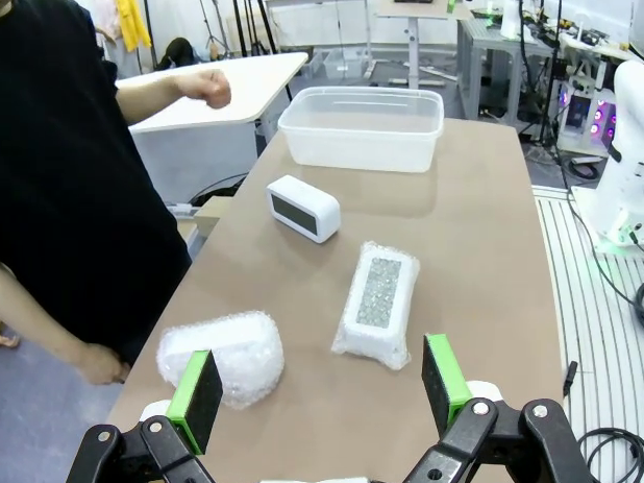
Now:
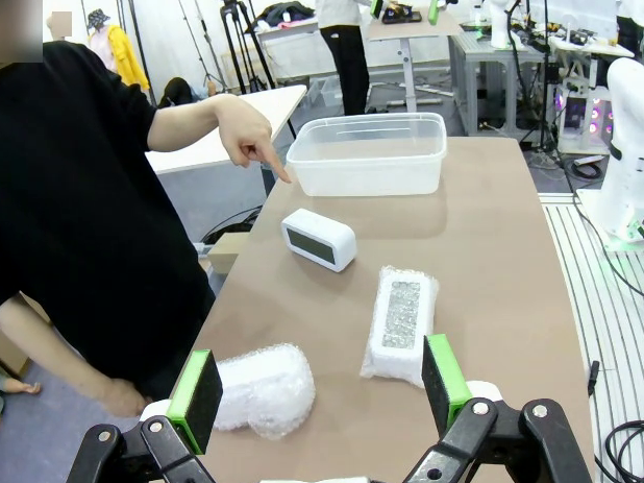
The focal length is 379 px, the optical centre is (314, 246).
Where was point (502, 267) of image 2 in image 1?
[488, 255]
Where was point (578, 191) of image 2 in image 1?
[573, 188]
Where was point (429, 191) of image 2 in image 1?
[421, 170]
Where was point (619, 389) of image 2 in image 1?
[595, 393]
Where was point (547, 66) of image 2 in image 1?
[555, 61]
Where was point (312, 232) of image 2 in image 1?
[296, 200]
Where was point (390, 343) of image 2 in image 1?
[364, 320]
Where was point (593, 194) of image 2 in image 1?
[587, 193]
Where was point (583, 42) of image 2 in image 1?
[594, 42]
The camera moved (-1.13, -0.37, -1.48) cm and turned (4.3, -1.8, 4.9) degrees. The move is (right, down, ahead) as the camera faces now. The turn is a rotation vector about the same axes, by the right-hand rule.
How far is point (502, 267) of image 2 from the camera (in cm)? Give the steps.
Same point in image 1: (488, 255)
Lens distortion: too large to triangulate
Depth ≈ 57.4 cm
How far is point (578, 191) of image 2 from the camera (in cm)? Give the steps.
Same point in image 1: (573, 188)
Lens distortion: too large to triangulate
Depth ≈ 84.2 cm
